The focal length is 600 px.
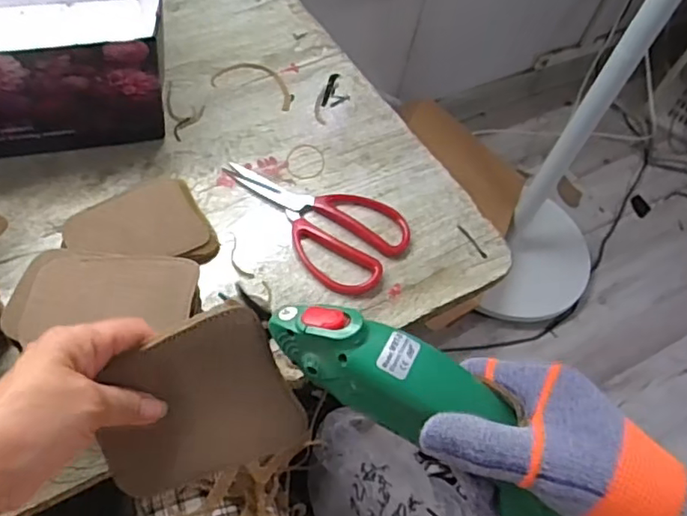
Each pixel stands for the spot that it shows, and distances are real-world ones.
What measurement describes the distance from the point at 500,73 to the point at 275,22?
911mm

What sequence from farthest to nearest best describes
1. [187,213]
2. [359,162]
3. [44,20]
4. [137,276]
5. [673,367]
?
1. [673,367]
2. [44,20]
3. [359,162]
4. [187,213]
5. [137,276]

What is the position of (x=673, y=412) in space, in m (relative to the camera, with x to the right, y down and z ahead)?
(0.588, 0.276, 1.115)

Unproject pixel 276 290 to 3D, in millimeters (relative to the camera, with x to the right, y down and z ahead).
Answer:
(-59, 29, 523)

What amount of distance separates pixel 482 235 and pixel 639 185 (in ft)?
3.575

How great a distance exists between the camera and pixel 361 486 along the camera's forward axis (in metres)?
0.816

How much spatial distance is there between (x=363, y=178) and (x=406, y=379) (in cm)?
35.8

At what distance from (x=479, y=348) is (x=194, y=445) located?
0.904m

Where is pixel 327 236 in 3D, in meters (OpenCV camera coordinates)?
(-0.015, -0.020, 0.559)

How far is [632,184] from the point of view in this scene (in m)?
1.494

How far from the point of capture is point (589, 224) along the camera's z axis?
55.54 inches

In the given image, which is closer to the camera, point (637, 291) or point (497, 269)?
point (497, 269)

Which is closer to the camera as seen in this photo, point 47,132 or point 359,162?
point 47,132

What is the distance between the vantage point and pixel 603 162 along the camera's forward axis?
1.563m

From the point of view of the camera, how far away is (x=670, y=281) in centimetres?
133.1

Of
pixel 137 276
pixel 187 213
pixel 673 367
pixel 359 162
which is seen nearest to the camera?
pixel 137 276

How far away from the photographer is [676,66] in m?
1.569

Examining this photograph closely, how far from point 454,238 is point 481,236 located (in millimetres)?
27

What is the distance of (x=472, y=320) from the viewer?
1166 millimetres

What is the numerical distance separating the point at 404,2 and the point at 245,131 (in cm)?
67.6

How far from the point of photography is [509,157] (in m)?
1.502

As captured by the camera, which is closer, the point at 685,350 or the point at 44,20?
the point at 44,20

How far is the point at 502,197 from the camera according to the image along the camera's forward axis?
121.0cm
